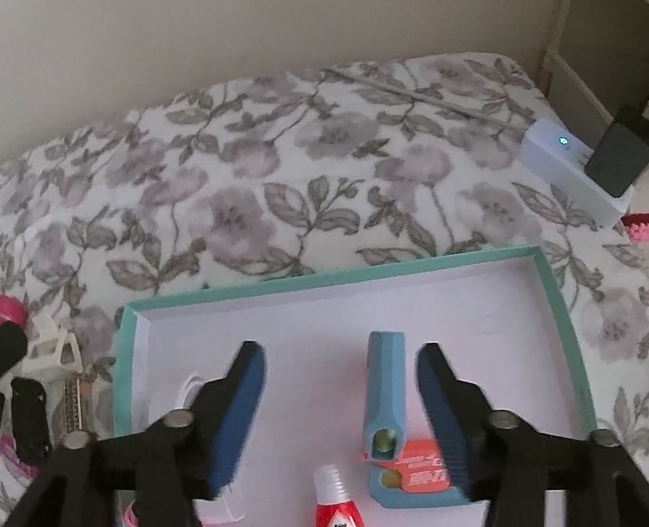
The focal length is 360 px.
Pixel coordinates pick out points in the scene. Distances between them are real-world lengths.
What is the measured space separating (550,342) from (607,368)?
57 millimetres

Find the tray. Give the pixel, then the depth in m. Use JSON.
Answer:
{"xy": [559, 311], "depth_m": 0.200}

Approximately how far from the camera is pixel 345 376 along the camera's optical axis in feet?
0.719

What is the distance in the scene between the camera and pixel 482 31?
1.240ft

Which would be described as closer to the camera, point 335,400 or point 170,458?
point 170,458

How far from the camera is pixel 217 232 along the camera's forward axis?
27.9 cm

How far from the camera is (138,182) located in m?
0.320

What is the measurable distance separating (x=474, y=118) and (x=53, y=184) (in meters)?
0.485

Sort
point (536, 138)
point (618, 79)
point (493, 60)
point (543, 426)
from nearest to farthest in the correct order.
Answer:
point (543, 426) → point (536, 138) → point (493, 60) → point (618, 79)

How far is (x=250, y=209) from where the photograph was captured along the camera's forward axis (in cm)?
28.3

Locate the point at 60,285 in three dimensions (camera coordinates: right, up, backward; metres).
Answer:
(-0.248, -0.022, -0.274)

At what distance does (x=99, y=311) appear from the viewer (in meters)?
0.259

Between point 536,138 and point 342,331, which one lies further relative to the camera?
point 536,138

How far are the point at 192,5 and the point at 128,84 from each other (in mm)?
139

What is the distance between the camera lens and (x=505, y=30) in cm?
37.4

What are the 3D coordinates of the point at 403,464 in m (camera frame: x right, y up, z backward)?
(0.042, -0.109, -0.171)

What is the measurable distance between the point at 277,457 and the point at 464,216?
219 millimetres

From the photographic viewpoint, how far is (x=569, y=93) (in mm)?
371
